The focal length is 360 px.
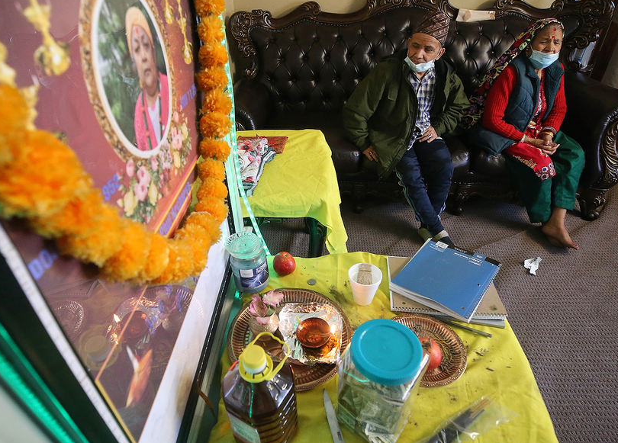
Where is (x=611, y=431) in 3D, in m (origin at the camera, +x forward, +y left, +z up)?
(1.36, -1.09, -0.76)

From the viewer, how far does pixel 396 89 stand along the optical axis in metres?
2.00

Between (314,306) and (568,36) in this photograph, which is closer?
(314,306)

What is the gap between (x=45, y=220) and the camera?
29 centimetres

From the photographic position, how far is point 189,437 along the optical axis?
66cm

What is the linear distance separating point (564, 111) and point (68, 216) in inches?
106

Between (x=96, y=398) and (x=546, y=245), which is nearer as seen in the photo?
(x=96, y=398)

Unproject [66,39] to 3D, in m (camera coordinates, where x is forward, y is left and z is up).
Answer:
(0.35, 0.24, 0.18)

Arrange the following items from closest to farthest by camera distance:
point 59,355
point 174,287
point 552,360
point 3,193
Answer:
1. point 3,193
2. point 59,355
3. point 174,287
4. point 552,360

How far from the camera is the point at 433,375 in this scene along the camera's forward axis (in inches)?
29.7

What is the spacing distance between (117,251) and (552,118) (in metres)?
2.60

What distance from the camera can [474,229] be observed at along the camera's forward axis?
7.55 ft

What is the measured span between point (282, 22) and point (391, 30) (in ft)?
2.60

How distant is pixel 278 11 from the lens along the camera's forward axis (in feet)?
8.97

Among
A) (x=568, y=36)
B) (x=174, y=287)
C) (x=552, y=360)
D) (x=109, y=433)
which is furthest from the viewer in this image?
(x=568, y=36)

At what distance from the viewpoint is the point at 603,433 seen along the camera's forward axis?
4.44ft

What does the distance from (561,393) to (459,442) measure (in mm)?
1140

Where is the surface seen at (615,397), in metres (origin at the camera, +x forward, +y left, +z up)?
(1.46, -1.19, -0.68)

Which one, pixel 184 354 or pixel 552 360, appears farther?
pixel 552 360

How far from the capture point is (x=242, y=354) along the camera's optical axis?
538 millimetres

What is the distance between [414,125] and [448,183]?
402 millimetres

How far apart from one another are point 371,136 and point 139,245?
1.91 meters

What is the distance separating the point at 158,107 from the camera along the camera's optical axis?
0.57 m
